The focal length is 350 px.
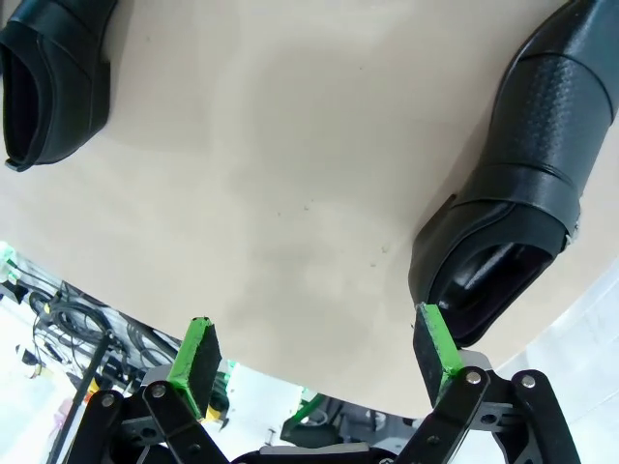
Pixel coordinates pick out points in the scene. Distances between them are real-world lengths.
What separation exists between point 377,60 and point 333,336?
0.971 feet

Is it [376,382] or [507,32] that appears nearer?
[507,32]

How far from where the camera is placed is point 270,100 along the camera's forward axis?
24.3 centimetres

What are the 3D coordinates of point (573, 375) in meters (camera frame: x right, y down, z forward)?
(1.077, 0.552, 1.071)

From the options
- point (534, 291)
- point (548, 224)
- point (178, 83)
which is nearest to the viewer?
point (548, 224)

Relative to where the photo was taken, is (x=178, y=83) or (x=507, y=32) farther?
(x=178, y=83)

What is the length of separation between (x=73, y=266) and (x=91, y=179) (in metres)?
0.183

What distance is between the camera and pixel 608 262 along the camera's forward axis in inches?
10.23

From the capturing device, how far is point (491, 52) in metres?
0.188

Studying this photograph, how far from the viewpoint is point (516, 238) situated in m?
0.161

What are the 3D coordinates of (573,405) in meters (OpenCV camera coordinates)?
(1.049, 0.657, 1.002)

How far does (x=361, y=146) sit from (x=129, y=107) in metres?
0.202

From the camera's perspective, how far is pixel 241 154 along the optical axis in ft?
0.901

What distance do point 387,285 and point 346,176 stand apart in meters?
0.121

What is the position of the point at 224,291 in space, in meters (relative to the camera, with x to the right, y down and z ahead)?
(-0.096, 0.056, 0.382)

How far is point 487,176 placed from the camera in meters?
0.184

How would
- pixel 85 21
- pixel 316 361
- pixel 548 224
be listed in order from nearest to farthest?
pixel 548 224, pixel 85 21, pixel 316 361

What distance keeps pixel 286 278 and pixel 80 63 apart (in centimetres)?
27.2

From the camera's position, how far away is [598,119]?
154 mm

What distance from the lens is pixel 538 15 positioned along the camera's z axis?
16.1 centimetres

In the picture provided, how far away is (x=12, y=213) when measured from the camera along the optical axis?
39.2 centimetres

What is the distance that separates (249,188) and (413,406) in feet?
1.298

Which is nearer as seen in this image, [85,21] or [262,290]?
[85,21]
